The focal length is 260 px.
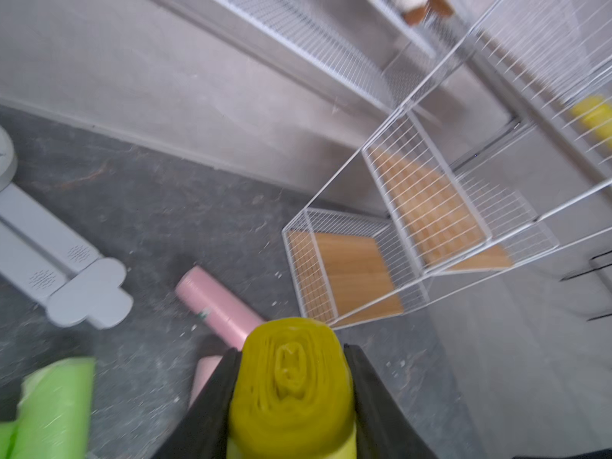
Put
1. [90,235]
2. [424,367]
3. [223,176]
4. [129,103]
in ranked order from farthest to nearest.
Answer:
[424,367], [223,176], [129,103], [90,235]

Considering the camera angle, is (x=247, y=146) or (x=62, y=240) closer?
(x=62, y=240)

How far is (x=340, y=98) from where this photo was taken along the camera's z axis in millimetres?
486

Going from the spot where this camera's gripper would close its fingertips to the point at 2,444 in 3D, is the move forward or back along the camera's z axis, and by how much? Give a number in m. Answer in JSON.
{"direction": "forward", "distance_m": 0.098}

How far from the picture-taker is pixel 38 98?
0.362 m

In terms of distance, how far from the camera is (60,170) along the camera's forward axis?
0.338 m

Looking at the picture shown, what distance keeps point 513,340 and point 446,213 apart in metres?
0.518

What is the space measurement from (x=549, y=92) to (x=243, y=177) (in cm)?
46.8

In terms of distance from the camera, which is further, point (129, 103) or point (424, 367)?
point (424, 367)

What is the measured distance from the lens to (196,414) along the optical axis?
67 mm

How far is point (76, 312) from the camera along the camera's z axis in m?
0.263

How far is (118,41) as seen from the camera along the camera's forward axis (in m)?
0.331

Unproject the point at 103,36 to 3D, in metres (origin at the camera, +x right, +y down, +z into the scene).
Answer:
(-0.273, -0.243, 0.323)

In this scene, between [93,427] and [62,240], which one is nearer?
[93,427]

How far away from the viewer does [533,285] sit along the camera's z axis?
23.95 inches

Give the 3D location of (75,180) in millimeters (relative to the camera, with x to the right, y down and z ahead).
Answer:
(-326, -64, 344)

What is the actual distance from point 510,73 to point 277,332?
0.319 m

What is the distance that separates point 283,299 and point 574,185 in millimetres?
658

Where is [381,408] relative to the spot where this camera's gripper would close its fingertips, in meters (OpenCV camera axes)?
(0.024, -0.004, -0.028)

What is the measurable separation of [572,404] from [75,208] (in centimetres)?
92.2

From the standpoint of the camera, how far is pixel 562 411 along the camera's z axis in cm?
55.0

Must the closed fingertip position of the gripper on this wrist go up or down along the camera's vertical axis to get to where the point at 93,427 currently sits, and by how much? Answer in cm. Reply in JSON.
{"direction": "down", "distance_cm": 13.8}

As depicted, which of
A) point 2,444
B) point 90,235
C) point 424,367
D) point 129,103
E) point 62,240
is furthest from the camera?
point 424,367

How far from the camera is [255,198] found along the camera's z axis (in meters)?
0.536

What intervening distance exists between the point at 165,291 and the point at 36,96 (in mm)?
341

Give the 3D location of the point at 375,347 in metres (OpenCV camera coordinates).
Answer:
(0.139, 0.224, 0.538)

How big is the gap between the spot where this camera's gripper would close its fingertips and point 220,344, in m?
0.306
